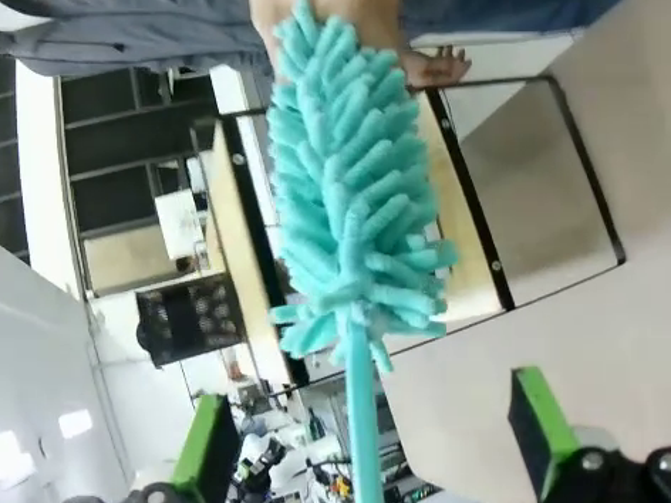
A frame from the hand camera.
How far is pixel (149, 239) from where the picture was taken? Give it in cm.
approx. 465.2 cm
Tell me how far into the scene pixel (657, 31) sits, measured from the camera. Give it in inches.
approx. 14.7 in
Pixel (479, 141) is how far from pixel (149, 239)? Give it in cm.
approx. 436.9 cm
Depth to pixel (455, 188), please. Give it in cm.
approx. 47.0 cm
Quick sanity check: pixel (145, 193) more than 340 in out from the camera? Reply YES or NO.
NO
